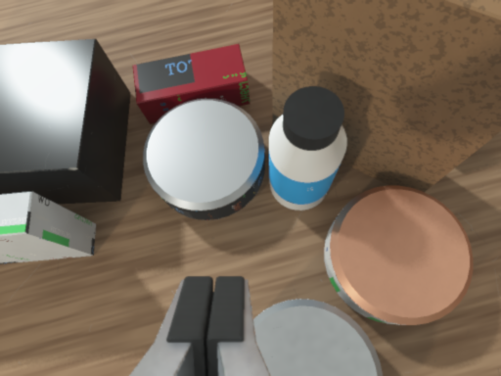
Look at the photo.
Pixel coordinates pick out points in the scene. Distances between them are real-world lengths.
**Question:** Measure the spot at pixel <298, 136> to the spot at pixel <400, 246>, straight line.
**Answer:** 10 centimeters

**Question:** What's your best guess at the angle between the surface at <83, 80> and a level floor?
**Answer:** 1 degree

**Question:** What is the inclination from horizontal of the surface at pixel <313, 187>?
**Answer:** 90 degrees

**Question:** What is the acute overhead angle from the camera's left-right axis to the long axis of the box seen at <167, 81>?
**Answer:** 11 degrees

